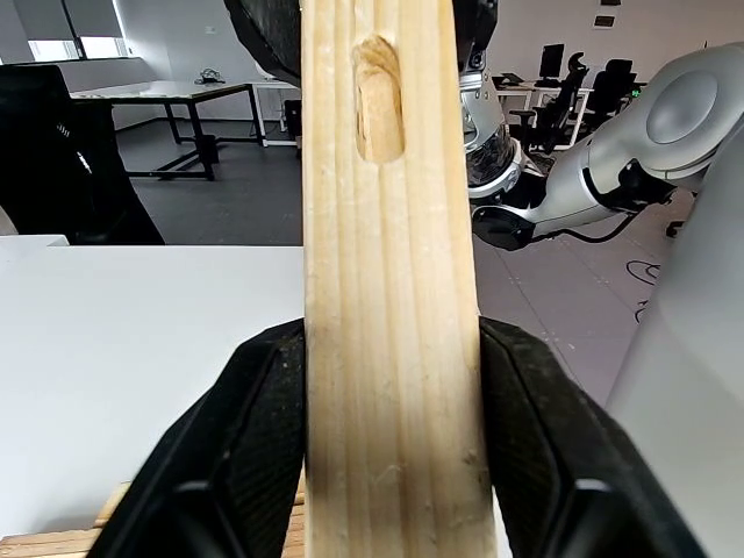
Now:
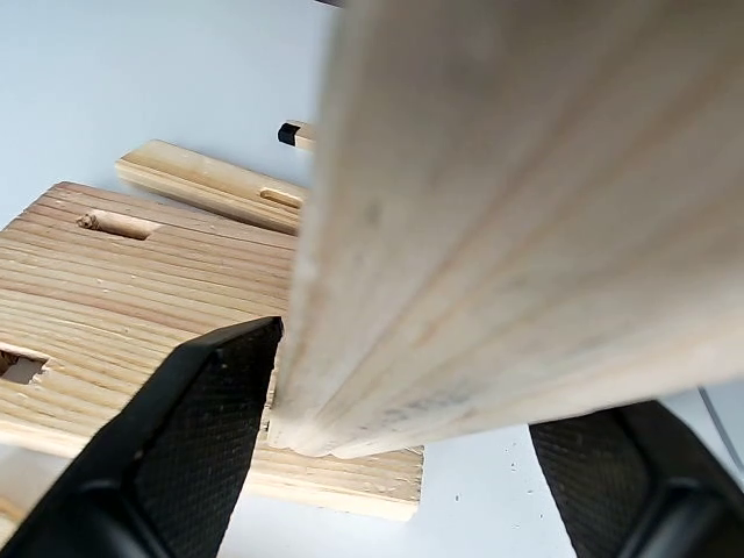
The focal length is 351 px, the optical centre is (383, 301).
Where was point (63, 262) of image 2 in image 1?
out of view
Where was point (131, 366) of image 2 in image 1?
out of view
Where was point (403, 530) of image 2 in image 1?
out of view
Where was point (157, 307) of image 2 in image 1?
out of view
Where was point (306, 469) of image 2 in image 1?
out of view
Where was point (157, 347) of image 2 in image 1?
out of view
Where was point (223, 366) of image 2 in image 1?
on the gripper
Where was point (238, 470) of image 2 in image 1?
on the gripper
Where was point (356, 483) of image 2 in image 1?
out of view
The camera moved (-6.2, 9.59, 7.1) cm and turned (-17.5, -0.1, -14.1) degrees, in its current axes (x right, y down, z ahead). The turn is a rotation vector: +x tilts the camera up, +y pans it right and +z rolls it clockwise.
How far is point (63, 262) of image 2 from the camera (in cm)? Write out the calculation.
Match in image 1: out of view, so can't triangulate
Estimated depth ≈ 17.9 cm
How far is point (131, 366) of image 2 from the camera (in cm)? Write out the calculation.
Match in image 1: out of view, so can't triangulate
Estimated depth ≈ 15.6 cm
